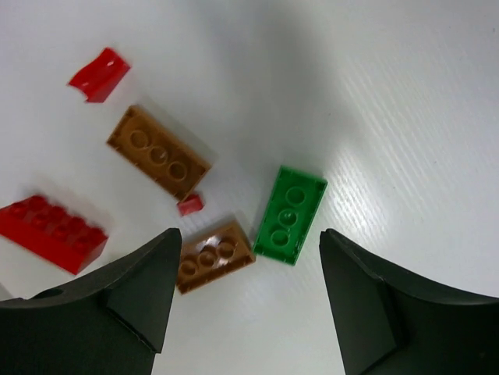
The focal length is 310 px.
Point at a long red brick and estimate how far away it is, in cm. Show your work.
Location: (51, 226)
Edge pixels: (37, 255), (63, 207)
Apparent span = sqrt((63 - 37)**2 + (255 - 207)**2) = 55 px
Actual span ~ 3.8 cm
Depth = focal length * actual span / apparent span = 310 * 3.8 / 55 = 21.4 cm
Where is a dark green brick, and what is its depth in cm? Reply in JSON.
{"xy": [290, 215], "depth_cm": 20.8}
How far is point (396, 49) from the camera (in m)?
0.180
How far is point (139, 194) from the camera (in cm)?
22.1
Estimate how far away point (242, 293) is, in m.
0.236
